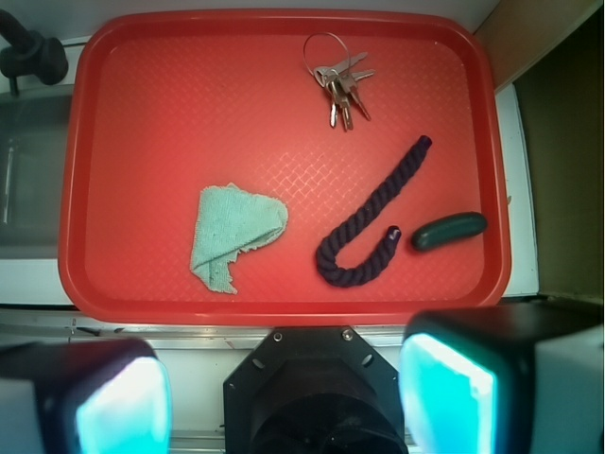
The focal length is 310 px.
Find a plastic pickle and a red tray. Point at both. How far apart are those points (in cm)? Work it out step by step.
Plastic pickle: at (450, 231), depth: about 28.4 cm
Red tray: at (143, 113), depth: about 30.7 cm
Gap in the image plane: about 31.9 cm
Depth gap = 30.7 - 28.4 = 2.3 cm
Distance = sqrt(gap in the image plane^2 + depth gap^2) = sqrt(31.9^2 + 2.3^2) = 32.0 cm
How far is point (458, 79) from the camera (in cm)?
32.0
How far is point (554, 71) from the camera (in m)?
0.271
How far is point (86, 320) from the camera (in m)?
0.292
